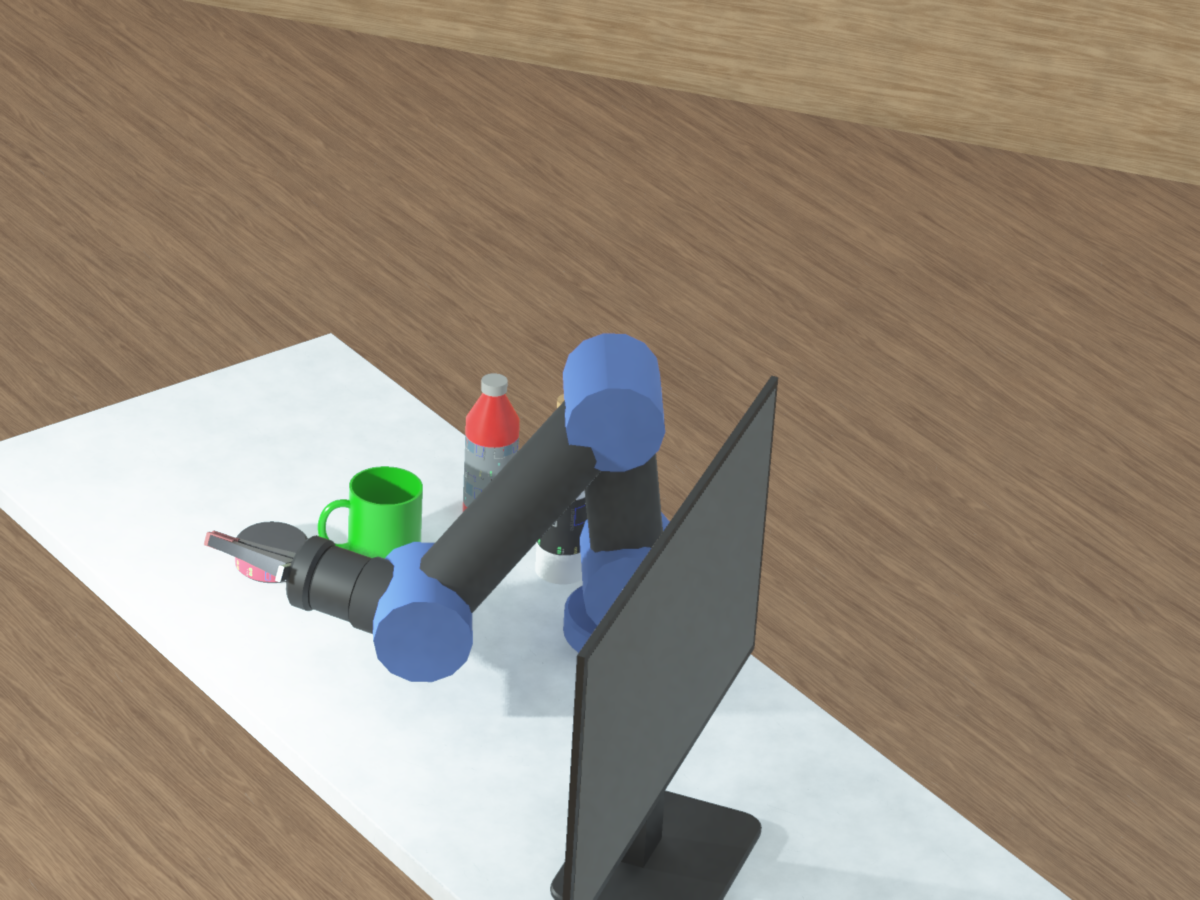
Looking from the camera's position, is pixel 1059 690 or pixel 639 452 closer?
pixel 639 452

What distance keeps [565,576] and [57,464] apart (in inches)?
25.34

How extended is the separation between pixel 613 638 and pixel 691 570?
23.8cm

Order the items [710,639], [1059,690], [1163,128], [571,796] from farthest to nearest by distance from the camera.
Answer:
[1163,128], [1059,690], [710,639], [571,796]

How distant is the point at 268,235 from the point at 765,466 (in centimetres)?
265.2

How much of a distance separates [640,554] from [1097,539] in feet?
5.877

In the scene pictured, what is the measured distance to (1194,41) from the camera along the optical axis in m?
6.867

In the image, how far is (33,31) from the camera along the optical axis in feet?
23.886

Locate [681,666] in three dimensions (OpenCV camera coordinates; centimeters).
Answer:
(8.3, 22.0, 401.9)

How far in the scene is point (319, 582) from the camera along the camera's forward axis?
14.154ft

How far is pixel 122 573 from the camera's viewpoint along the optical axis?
4534 mm

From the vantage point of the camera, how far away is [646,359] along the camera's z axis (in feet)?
14.170

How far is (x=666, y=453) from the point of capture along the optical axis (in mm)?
6154

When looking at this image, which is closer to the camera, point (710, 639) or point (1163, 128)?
point (710, 639)

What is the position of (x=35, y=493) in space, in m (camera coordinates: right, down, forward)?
(-0.666, 0.051, 4.667)

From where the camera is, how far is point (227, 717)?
18.070ft

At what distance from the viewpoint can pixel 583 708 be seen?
371.0 centimetres
